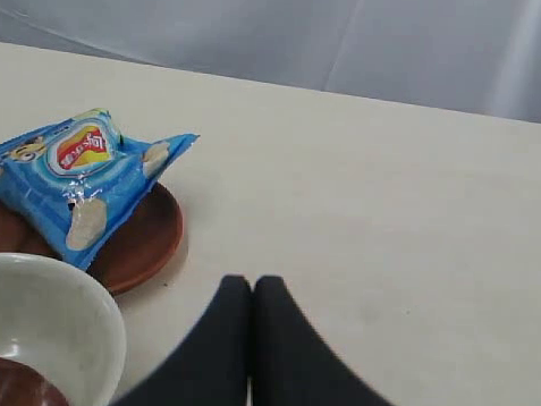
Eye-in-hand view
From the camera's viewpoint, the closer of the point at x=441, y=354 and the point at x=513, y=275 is the point at x=441, y=354.
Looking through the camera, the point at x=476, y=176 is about 57 centimeters away.
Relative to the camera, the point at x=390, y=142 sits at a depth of 60 centimeters.
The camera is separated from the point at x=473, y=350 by 38 centimeters.
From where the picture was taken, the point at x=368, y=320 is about 39 centimeters away.
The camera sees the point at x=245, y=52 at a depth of 90 centimeters.
